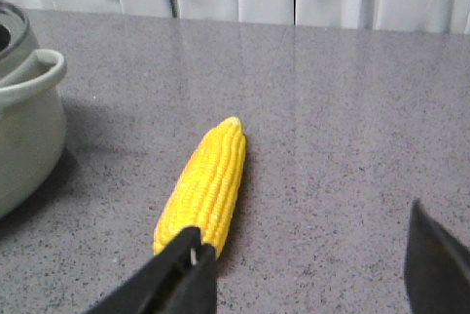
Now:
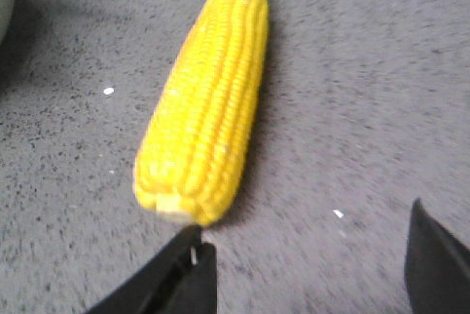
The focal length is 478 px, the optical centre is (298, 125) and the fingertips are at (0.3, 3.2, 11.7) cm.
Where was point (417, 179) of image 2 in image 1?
[349, 245]
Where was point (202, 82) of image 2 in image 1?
[203, 178]
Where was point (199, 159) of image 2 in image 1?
[201, 221]
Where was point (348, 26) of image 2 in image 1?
[301, 155]
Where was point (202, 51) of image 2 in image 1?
[202, 161]
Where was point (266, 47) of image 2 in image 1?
[244, 165]
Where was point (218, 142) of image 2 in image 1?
[213, 213]
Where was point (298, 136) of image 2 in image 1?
[265, 221]
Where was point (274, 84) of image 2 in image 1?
[249, 190]
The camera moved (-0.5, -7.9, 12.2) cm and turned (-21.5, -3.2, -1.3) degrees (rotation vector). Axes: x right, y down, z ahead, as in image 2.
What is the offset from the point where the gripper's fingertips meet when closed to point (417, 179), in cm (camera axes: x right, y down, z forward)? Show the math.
Same point in image 1: (349, 245)
Lens distortion: small
Corrected for the turn = (349, 245) rotated by (21.5, 3.2, 1.3) degrees = (374, 64)
Disparity in y = 64 - 179 = -115 px
Pixels from centre = 64 - 125 = -61 px
Depth = (focal length × move down - pixels from centre × move ahead) / disparity = (478 × (-7.9) - (-61) × 12.2) / (-115) = (-3776.2 - (-744.2)) / (-115) = -3032 / (-115) = 26.4 cm
Right of the camera = (x - centre x) × depth / focal length = (417 - 298) × 26.4 / 478 = 6.6 cm
Down from the camera = (y - centre y) × depth / focal length = (179 - 125) × 26.4 / 478 = 3.0 cm
From the fingertips = (right, down, depth) - fingertips = (6.6, 3.0, 26.4) - (0.3, 3.2, 11.7) = (6.3, -0.2, 14.7) cm
Between the fingers? no
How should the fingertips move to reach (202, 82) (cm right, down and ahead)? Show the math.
Same point in image 1: (203, 178)
Lens distortion: small
Corrected for the turn = (203, 178) rotated by (21.5, 3.2, 1.3) degrees = (229, -6)
Disparity in y = -6 - 82 = -88 px
Pixels from centre = -6 - 125 = -131 px
Depth = (focal length × move down - pixels from centre × move ahead) / disparity = (478 × (-7.9) - (-131) × 12.2) / (-88) = (-3776.2 - (-1598.2)) / (-88) = -2178 / (-88) = 24.8 cm
Right of the camera = (x - centre x) × depth / focal length = (202 - 298) × 24.8 / 478 = -5.0 cm
Down from the camera = (y - centre y) × depth / focal length = (82 - 125) × 24.8 / 478 = -2.2 cm
From the fingertips = (right, down, depth) - fingertips = (-5.0, -2.2, 24.8) - (0.3, 3.2, 11.7) = (-5.3, -5.4, 13.1) cm
Between the fingers? no
